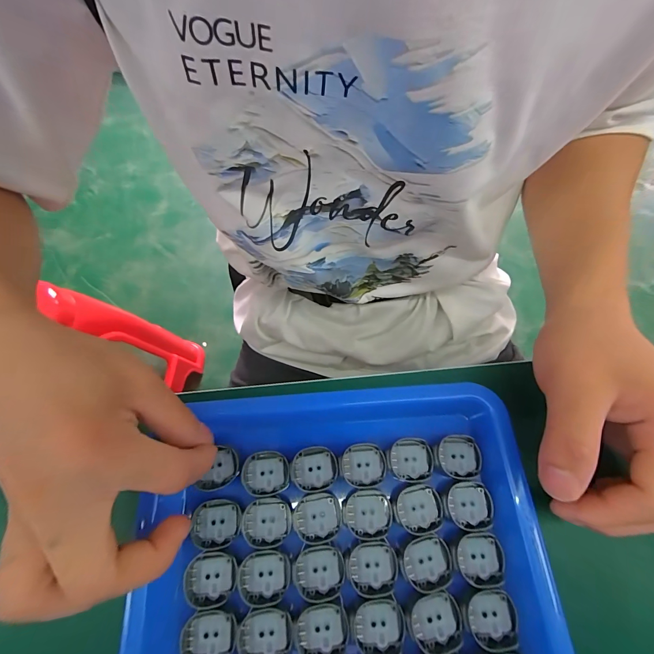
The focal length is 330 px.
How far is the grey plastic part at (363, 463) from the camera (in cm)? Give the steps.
Endpoints: (340, 465), (385, 465)
Physical size ≈ 2.8 cm
Size in pixels = 385 - 340 = 45 px
Distance = focal length × physical size / size in pixels = 330 × 2.8 / 45 = 20.5 cm
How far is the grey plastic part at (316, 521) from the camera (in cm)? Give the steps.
Endpoints: (316, 493), (316, 543)
Physical size ≈ 3.0 cm
Size in pixels = 543 - 493 = 50 px
Distance = focal length × physical size / size in pixels = 330 × 3.0 / 50 = 19.8 cm
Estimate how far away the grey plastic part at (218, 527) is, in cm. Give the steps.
Endpoints: (192, 524), (239, 524)
Physical size ≈ 2.8 cm
Size in pixels = 239 - 192 = 47 px
Distance = focal length × physical size / size in pixels = 330 × 2.8 / 47 = 19.7 cm
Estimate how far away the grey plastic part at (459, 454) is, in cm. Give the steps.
Endpoints: (437, 458), (481, 458)
Physical size ≈ 2.7 cm
Size in pixels = 481 - 437 = 44 px
Distance = focal length × physical size / size in pixels = 330 × 2.7 / 44 = 20.3 cm
